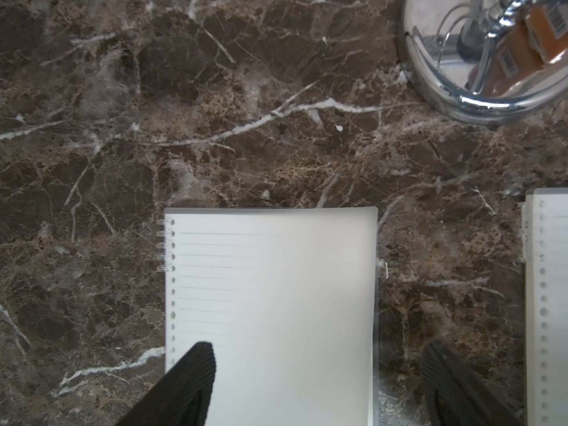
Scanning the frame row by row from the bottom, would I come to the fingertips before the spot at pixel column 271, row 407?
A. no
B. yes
A.
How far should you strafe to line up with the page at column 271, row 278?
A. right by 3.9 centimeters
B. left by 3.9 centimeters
B.
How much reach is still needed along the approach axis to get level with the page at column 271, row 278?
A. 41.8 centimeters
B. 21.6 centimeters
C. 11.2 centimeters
C.
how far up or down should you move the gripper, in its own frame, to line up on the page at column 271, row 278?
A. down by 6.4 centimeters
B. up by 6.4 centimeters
A.
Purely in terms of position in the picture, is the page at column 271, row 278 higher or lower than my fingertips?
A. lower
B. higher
B.
